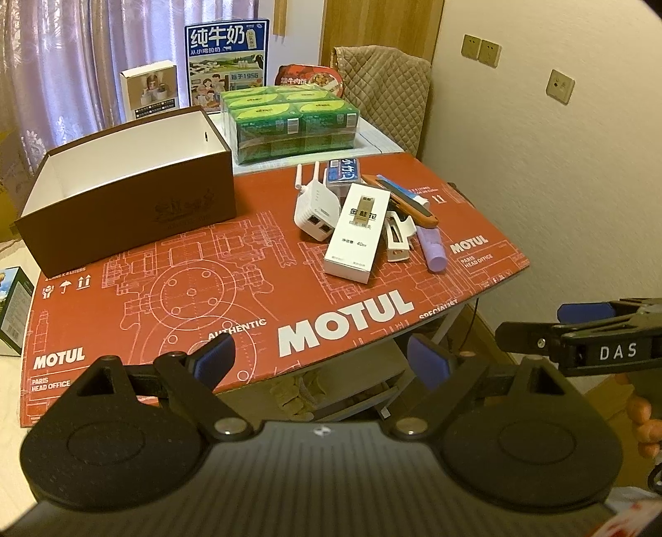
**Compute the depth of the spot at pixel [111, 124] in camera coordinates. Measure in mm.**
Close to 1252 mm.

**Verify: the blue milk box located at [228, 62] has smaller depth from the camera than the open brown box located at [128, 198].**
No.

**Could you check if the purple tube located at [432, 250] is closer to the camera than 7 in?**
No.

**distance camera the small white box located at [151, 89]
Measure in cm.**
The camera is 58.3 cm from the small white box located at [151, 89].

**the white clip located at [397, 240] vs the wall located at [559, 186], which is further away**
Farther: the wall

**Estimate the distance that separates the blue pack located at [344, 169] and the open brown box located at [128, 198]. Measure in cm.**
Roughly 33.6 cm in a straight line.

